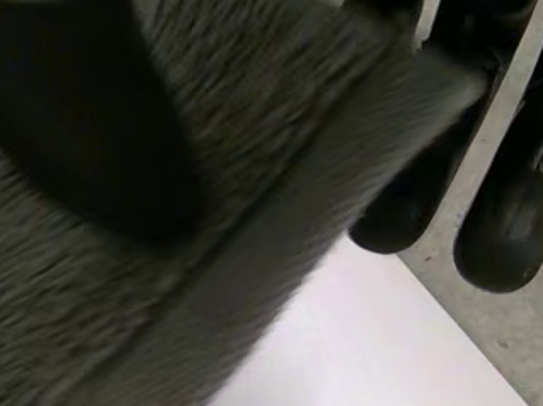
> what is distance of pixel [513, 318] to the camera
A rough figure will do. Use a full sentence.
Looking through the camera, pixel [513, 318] is about 55 centimetres away.
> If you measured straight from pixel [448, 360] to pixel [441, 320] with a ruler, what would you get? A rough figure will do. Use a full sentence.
The real-world distance between pixel [448, 360] and pixel [441, 320] is approximately 4 centimetres.
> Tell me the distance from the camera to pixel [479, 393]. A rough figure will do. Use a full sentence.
By my estimate, pixel [479, 393] is 50 centimetres from the camera.
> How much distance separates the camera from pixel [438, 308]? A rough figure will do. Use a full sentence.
The image puts pixel [438, 308] at a depth of 55 centimetres.
